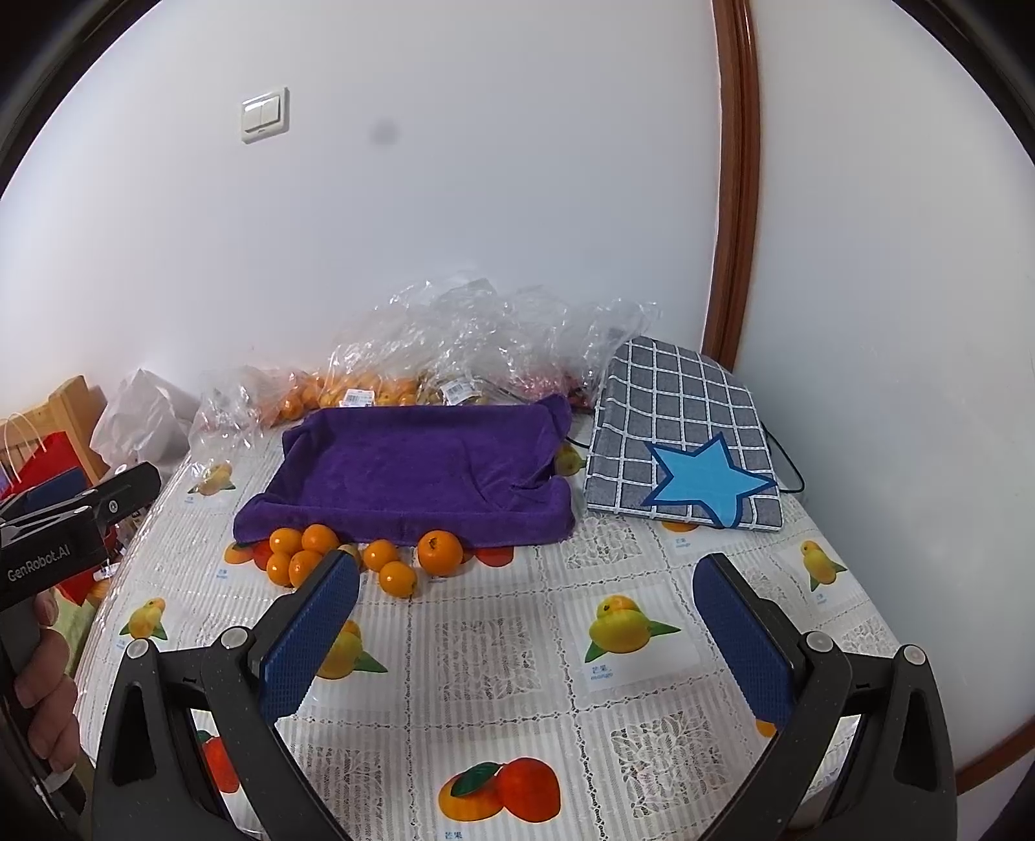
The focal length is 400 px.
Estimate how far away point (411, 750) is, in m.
0.215
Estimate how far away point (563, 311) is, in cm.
50.7
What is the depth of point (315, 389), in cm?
60.2
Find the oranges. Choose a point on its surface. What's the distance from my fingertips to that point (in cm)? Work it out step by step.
Where the fingertips would meet: pixel (528, 549), depth ≈ 12.9 cm
Oranges: pixel (438, 551), depth ≈ 34.2 cm
Forward = object depth - fingertip depth = 34.2 - 12.9 = 21.3 cm
Right of the fingertips ≈ -7.8 cm
Down from the fingertips ≈ 6.3 cm
Distance = √(forward² + right² + down²) = √(21.3² + (-7.8)² + 6.3²) = 23.5 cm
